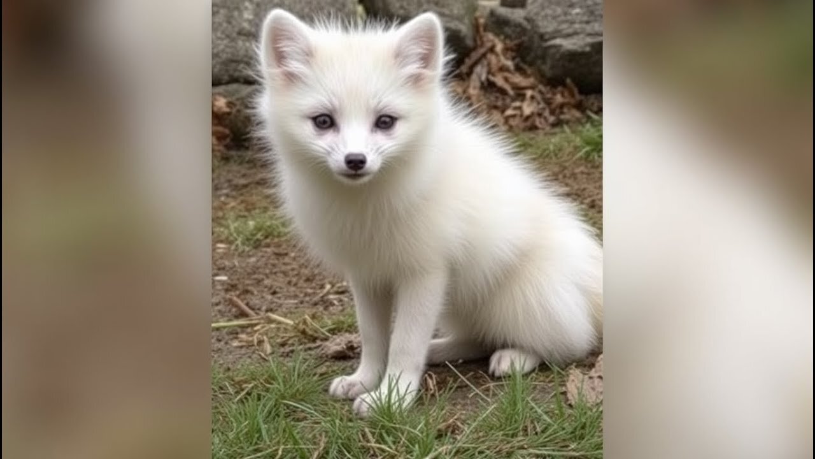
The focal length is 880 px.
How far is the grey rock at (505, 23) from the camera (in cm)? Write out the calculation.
Opposite edges: (485, 23), (529, 24)
Actual span ≈ 13.9 cm
Span in pixels = √((529 − 485)² + (24 − 23)²) = 44 px
Depth = focal length × actual span ÷ span in pixels = 880 × 13.9 ÷ 44 = 278.0 cm
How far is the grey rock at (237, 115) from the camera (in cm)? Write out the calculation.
Opposite edges: (237, 83), (237, 148)
Actual span ≈ 21.4 cm
Span in pixels = 148 − 83 = 65 px
Depth = focal length × actual span ÷ span in pixels = 880 × 21.4 ÷ 65 = 289.7 cm
